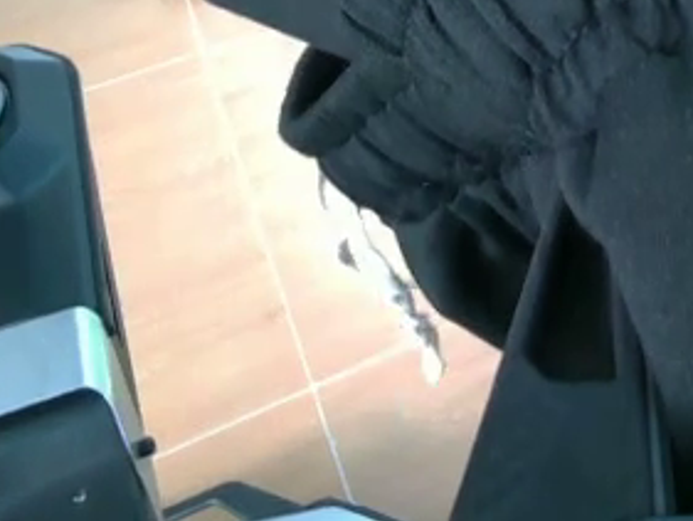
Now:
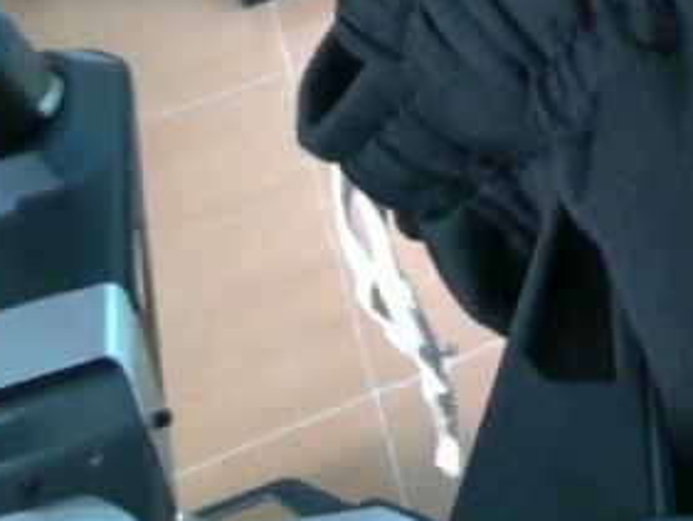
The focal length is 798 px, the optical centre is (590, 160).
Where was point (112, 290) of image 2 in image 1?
[83, 313]
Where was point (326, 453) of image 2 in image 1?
[267, 451]
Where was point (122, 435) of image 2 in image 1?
[106, 470]
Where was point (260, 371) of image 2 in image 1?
[186, 369]
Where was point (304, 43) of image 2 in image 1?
[222, 24]
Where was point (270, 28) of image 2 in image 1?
[179, 6]
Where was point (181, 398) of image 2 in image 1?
hidden
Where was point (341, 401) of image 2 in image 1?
[276, 397]
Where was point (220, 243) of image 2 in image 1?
[136, 235]
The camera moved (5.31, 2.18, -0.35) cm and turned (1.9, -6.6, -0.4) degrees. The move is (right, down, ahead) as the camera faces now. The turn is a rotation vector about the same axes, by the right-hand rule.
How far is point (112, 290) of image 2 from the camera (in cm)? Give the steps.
In image 1: (83, 313)
Lens distortion: small
Corrected for the turn = (83, 313) rotated by (-1.9, 6.6, 0.4) degrees = (200, 327)
Disparity in x = 200 - 112 = 88 px
Pixels from centre = 200 - 590 = -390 px
Depth = (focal length * move right - pixels from centre * move ahead) / disparity = (798 * 5.31 - (-390) * (-0.35)) / 88 = (4237.38 - 136.5) / 88 = 4100.88 / 88 = 46.6 cm
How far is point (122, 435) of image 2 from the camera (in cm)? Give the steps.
In image 1: (106, 470)
Lens distortion: too large to triangulate
Estimated depth: about 43.1 cm
